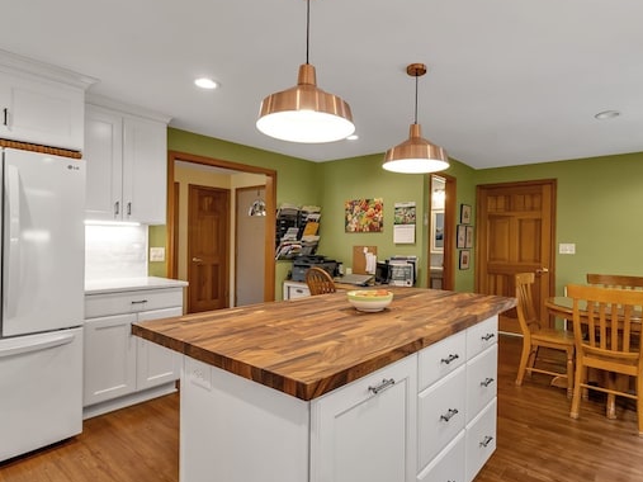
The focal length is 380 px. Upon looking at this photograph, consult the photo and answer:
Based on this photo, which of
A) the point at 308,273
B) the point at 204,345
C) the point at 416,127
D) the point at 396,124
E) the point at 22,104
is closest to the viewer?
the point at 204,345

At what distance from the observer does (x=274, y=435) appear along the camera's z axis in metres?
1.11

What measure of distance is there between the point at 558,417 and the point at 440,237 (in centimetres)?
347

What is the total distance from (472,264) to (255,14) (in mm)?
4407

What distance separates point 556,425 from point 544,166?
3.39 m

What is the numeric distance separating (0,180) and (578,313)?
12.1 feet

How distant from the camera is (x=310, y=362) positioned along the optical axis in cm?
110

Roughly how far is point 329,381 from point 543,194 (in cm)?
481

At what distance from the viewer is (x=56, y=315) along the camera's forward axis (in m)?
2.45

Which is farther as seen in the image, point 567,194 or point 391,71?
point 567,194

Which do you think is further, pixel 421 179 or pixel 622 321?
pixel 421 179

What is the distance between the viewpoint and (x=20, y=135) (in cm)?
242

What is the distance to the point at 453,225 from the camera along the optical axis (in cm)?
477

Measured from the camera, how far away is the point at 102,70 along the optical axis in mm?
2500

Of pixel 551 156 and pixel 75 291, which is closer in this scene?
pixel 75 291

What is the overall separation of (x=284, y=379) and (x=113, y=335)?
7.72 feet

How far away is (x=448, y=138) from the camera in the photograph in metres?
3.74

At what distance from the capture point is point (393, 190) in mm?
4421

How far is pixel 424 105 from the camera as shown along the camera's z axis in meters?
2.86

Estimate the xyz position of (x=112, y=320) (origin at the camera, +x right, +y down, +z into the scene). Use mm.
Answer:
(-1477, 570, 2836)

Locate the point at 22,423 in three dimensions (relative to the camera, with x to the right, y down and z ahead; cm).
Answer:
(-170, 104, 230)

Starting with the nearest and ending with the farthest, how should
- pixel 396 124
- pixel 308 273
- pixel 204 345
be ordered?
pixel 204 345 → pixel 396 124 → pixel 308 273

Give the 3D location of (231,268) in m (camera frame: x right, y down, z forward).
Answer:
(-1.39, 0.44, 6.12)
